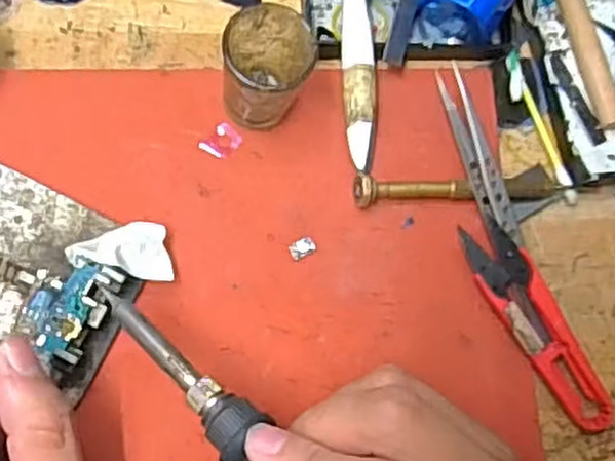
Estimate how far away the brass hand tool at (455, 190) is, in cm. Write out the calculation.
Opposite edges: (353, 193), (555, 183)
True span parallel to the image plane: about 8.9 cm
Span in pixels = sqrt((555 - 353)^2 + (193 - 183)^2) = 202 px
Focal length: about 760 px
Depth = focal length * true span / span in pixels = 760 * 8.9 / 202 = 33.5 cm
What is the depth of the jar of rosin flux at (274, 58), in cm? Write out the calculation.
Opposite edges: (268, 2), (268, 130)
True span parallel to the image plane: about 5.3 cm
Span in pixels = 130 - 2 = 128 px
Depth = focal length * true span / span in pixels = 760 * 5.3 / 128 = 31.5 cm
